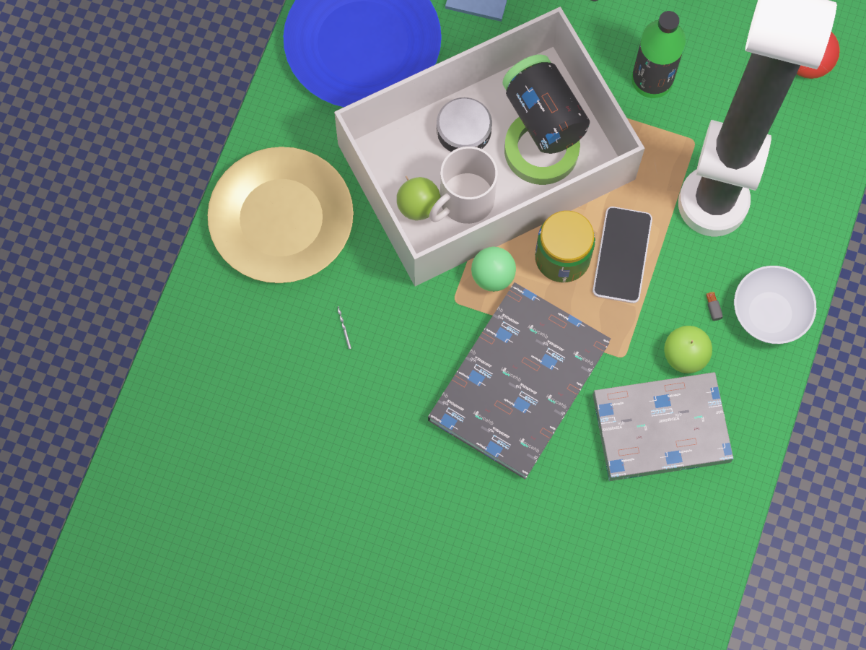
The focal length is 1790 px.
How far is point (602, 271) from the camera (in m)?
2.686
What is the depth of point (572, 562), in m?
2.561
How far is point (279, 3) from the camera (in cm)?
376.6
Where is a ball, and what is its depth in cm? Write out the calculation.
Position in the image: (493, 269)
Edges: (471, 269), (515, 269)
Size in pixels = 515 - 471 = 44 px
Actual size ≈ 6.5 cm
Depth = focal length * actual size / size in pixels = 1790 * 6.5 / 44 = 264.4 cm
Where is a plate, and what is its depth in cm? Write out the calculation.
Position in the image: (359, 45)
Edges: (286, 53), (438, 53)
Size in pixels = 438 - 286 = 152 px
Actual size ≈ 23.7 cm
Depth = focal length * actual size / size in pixels = 1790 * 23.7 / 152 = 279.1 cm
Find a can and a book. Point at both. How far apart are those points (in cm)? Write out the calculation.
Can: at (464, 124), depth ≈ 272.5 cm
Book: at (519, 380), depth ≈ 261.7 cm
Gap across the image ≈ 39.4 cm
Depth gap = 272.5 - 261.7 = 10.8 cm
Distance = sqrt(gap across the image^2 + depth gap^2) = sqrt(39.4^2 + 10.8^2) = 40.9 cm
